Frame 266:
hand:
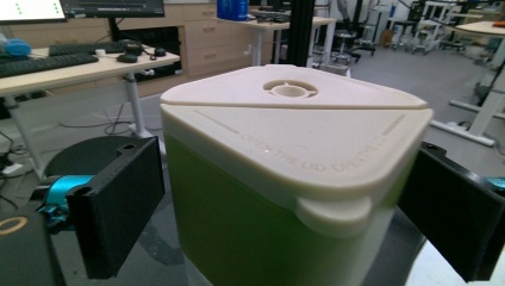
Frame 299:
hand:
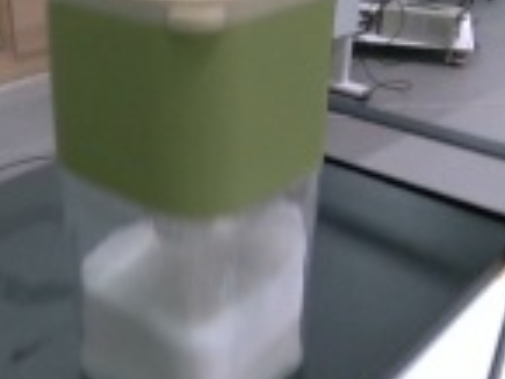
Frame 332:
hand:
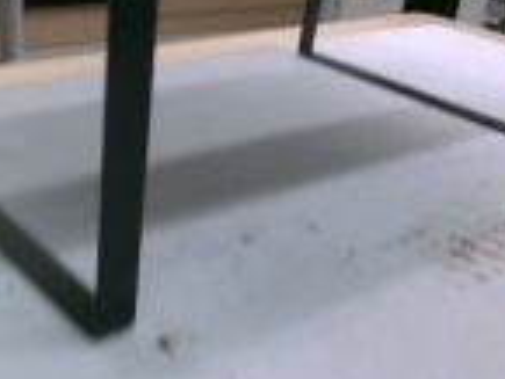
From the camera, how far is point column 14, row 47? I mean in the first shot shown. About 1.16 metres.
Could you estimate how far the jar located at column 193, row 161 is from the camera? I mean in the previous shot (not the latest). About 0.17 metres.
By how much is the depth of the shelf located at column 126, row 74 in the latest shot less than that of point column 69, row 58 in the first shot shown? 0.98 metres.
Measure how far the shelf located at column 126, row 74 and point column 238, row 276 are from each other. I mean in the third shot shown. About 0.11 metres.
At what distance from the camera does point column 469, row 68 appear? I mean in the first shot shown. About 3.99 metres.
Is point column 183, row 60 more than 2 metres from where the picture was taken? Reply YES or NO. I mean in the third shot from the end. YES.
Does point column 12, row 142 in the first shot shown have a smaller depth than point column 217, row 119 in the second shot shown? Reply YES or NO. NO.
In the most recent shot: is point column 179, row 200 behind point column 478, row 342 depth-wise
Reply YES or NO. YES.
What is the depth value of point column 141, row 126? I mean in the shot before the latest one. About 0.17 metres.
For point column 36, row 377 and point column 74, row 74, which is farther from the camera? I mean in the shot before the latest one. Point column 36, row 377.
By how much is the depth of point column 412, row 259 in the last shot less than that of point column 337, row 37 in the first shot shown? 3.25 metres.
